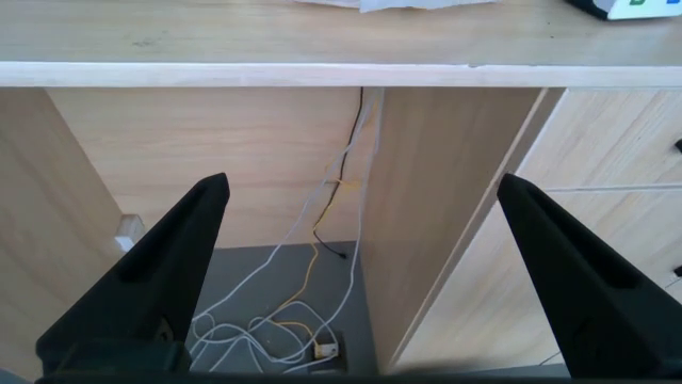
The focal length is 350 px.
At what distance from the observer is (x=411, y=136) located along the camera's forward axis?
64.3cm

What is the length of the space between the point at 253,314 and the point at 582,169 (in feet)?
3.179

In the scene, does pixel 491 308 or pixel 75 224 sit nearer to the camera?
pixel 491 308

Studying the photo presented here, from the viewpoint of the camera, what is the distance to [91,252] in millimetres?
889

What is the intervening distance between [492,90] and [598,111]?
0.105 meters

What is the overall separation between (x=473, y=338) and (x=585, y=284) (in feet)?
2.458

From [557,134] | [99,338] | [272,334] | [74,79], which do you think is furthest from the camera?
[272,334]

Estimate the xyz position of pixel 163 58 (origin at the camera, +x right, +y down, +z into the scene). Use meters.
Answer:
(-0.116, -0.096, 0.231)

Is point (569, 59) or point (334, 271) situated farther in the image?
point (334, 271)

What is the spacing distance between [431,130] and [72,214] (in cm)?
83.0

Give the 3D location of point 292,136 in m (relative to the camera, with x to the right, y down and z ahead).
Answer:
(-0.117, -0.169, 0.891)

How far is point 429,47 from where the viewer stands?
0.263 m

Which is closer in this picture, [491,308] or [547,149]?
[547,149]

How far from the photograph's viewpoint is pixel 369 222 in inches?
41.02

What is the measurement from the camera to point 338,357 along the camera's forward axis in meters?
1.025

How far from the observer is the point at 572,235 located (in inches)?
3.91

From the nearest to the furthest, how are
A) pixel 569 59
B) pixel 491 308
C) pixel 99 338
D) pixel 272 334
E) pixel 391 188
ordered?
pixel 99 338, pixel 569 59, pixel 491 308, pixel 391 188, pixel 272 334

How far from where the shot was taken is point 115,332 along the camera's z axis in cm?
6.9

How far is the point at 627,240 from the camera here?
0.525m

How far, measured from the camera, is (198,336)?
3.434ft

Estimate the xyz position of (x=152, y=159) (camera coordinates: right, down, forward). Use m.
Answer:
(-0.481, -0.113, 0.906)

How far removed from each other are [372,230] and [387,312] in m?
0.228

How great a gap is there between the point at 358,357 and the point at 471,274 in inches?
24.72
